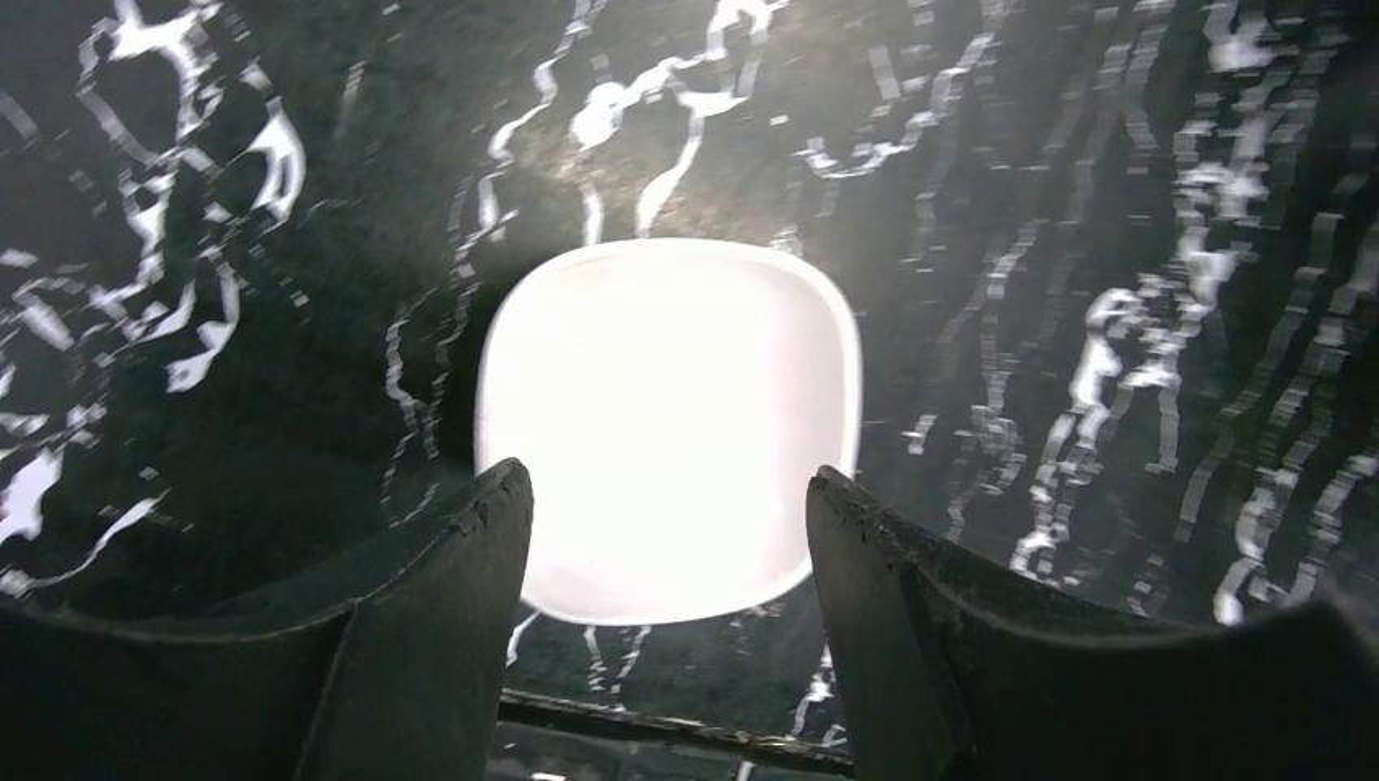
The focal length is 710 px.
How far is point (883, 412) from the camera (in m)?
0.26
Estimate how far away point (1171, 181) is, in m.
0.28
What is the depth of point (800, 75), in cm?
22.2
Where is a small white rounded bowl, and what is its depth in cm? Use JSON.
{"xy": [667, 431], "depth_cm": 19.2}
